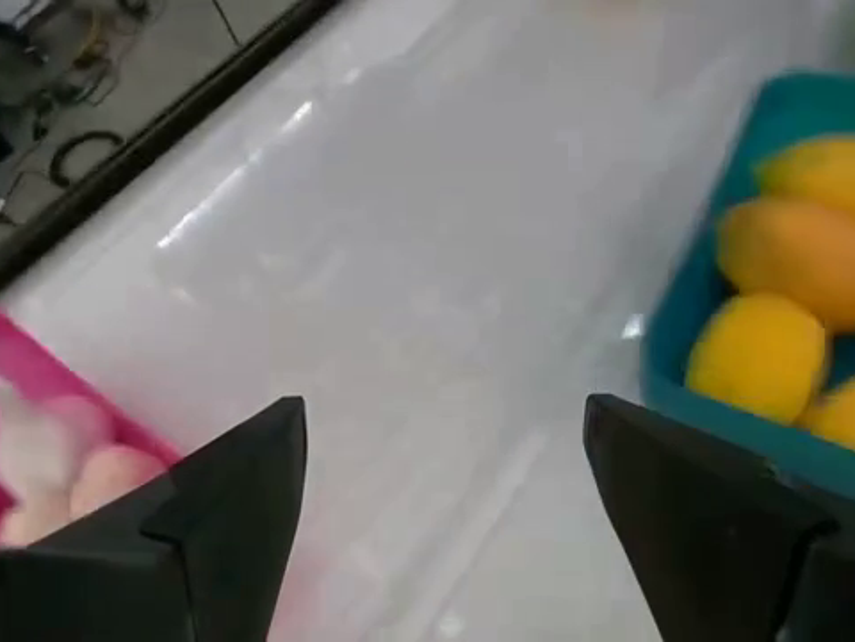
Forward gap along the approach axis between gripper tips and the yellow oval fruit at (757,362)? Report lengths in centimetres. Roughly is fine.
about 10 cm
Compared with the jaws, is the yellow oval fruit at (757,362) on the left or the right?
right
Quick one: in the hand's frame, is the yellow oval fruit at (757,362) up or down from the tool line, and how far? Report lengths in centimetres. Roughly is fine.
down 3 cm
